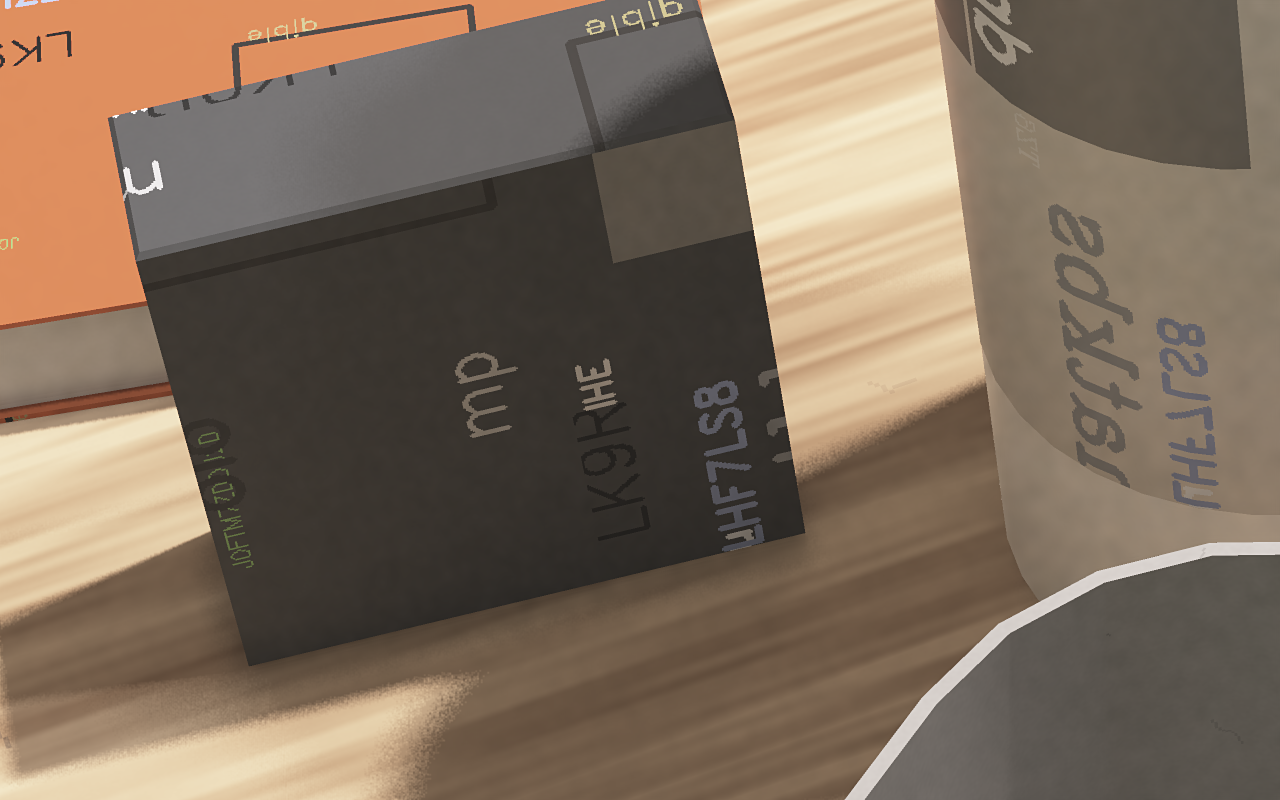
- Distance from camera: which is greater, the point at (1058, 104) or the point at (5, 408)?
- the point at (5, 408)
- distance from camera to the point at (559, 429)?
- 79.8 cm
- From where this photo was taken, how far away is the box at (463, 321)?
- 78.0 cm
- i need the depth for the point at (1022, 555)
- 80.6 cm
